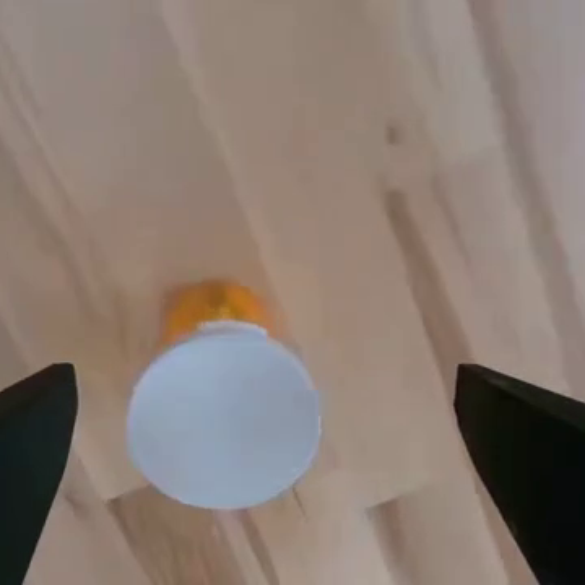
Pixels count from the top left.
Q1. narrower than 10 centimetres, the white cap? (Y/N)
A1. Y.

